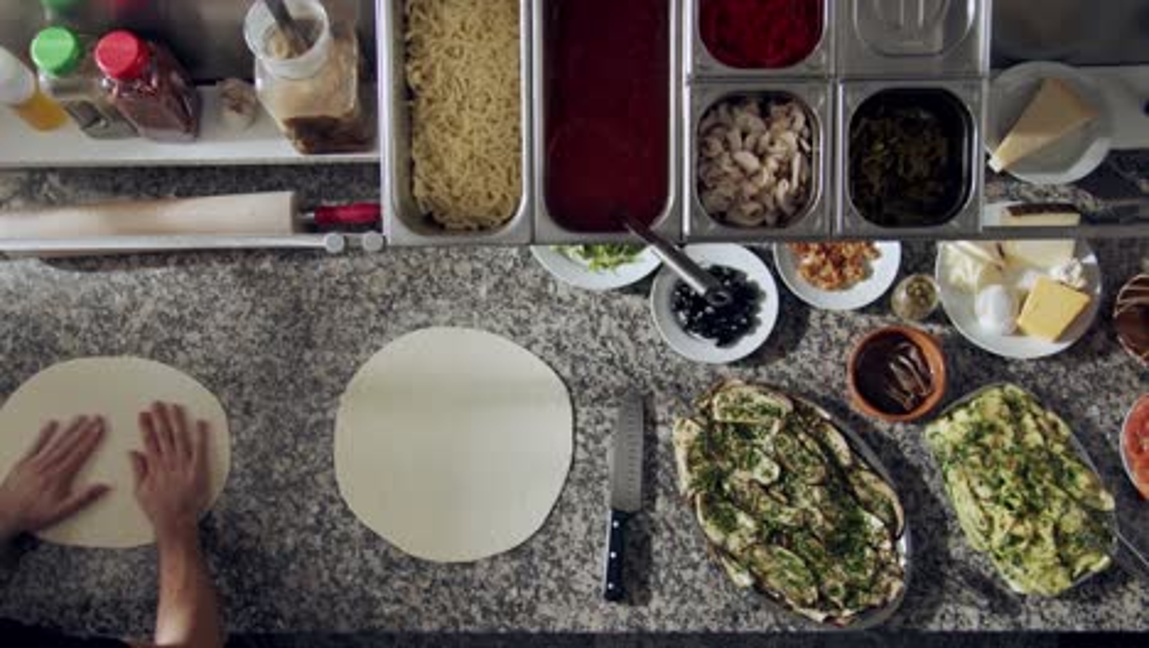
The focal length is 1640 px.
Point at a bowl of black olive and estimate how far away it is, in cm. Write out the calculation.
Location: (718, 320)
Edge pixels: (659, 332), (772, 281)
Size in pixels = sqrt((772 - 659)^2 + (332 - 281)^2) = 124 px
Actual size ≈ 17.2 cm
Distance = focal length * actual size / size in pixels = 1640 * 17.2 / 124 = 227.5 cm
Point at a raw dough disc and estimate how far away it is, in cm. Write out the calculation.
Location: (452, 445)
Edge pixels: (337, 465), (573, 423)
Size in pixels = sqrt((573 - 337)^2 + (465 - 423)^2) = 240 px
Actual size ≈ 33.7 cm
Distance = focal length * actual size / size in pixels = 1640 * 33.7 / 240 = 230.3 cm
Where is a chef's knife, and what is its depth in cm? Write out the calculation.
Location: (624, 489)
Edge pixels: (612, 600), (634, 393)
Size in pixels = sqrt((634 - 612)^2 + (600 - 393)^2) = 208 px
Actual size ≈ 28.6 cm
Distance = focal length * actual size / size in pixels = 1640 * 28.6 / 208 = 225.5 cm
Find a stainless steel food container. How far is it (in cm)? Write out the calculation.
Location: (818, 143)
Edge pixels: (742, 239), (789, 82)
Size in pixels = sqrt((789 - 742)^2 + (239 - 82)^2) = 164 px
Actual size ≈ 19.6 cm
Distance = focal length * actual size / size in pixels = 1640 * 19.6 / 164 = 196.0 cm
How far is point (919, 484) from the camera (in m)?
2.273
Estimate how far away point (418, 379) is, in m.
2.316
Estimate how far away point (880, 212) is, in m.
2.009
